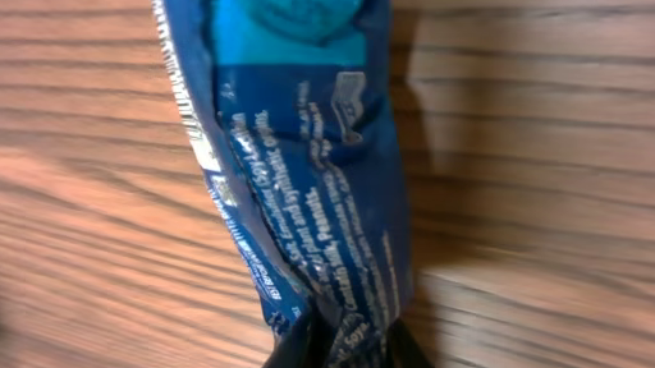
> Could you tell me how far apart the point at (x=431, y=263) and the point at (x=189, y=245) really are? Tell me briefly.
Best guess: 7.1 cm.
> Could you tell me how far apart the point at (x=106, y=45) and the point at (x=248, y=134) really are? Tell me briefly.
Best guess: 6.4 cm.
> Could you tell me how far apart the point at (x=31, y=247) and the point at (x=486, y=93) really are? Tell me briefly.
Best guess: 15.2 cm.
